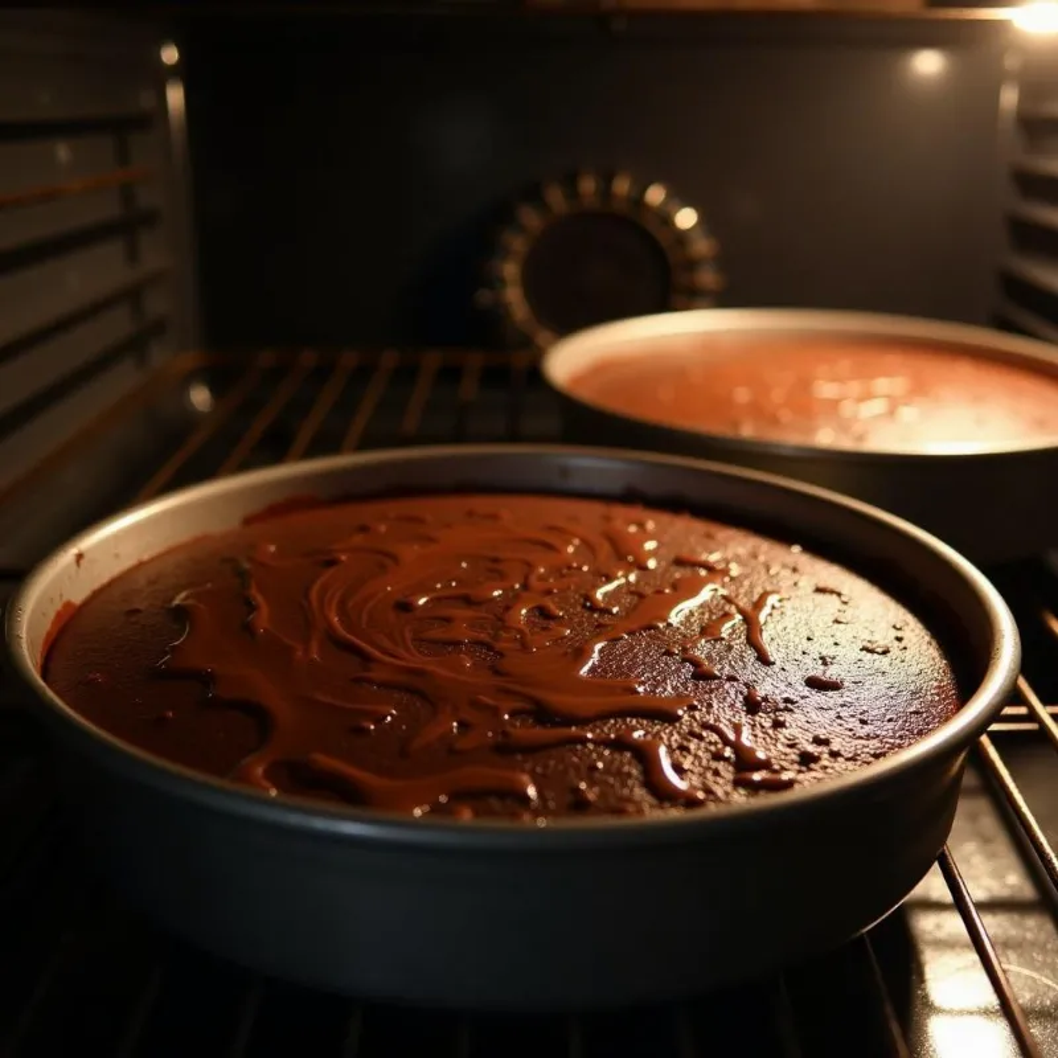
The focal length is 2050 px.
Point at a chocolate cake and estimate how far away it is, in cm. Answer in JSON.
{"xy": [500, 660], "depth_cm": 48.9}
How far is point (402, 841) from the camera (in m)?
0.395
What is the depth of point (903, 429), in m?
0.643
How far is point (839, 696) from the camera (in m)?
0.476
